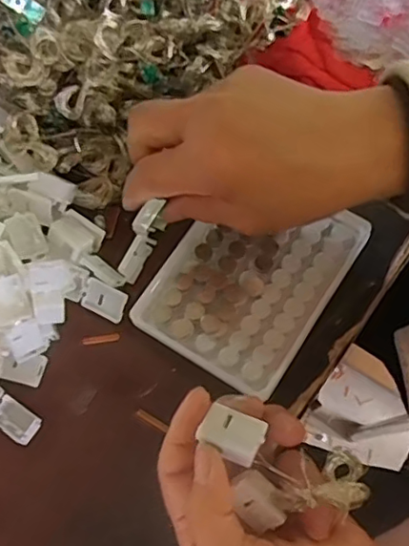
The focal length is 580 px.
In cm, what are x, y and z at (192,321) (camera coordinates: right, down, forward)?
(-0.7, 2.9, 33.6)

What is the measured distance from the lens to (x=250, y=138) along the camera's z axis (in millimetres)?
261

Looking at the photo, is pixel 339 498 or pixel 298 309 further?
pixel 298 309

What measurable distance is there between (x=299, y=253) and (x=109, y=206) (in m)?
0.124

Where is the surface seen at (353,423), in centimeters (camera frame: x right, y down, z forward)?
(26.9, 27.1, 101.6)

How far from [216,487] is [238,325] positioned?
121 mm

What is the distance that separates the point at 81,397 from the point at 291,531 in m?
0.148

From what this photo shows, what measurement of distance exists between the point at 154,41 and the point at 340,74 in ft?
0.428

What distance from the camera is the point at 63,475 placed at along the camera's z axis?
1.067 ft

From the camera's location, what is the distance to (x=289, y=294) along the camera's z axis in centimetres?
34.2

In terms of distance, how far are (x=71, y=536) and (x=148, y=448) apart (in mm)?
65

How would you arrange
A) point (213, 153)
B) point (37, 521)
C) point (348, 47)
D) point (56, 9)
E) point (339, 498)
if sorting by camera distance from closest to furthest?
point (339, 498), point (213, 153), point (37, 521), point (56, 9), point (348, 47)

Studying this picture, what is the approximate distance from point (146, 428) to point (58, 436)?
52 mm

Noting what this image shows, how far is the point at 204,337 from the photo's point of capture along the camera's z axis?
1.095 ft

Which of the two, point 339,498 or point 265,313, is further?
point 265,313

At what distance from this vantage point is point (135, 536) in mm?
308

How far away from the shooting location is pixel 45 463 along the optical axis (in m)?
0.327

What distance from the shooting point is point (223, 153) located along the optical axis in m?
0.260

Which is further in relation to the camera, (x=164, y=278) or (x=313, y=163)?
(x=164, y=278)

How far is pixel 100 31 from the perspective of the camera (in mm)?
317

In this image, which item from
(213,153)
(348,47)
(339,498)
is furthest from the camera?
(348,47)

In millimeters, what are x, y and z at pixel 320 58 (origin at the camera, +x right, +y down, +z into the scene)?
(81, -148, 415)

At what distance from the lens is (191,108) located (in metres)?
0.276
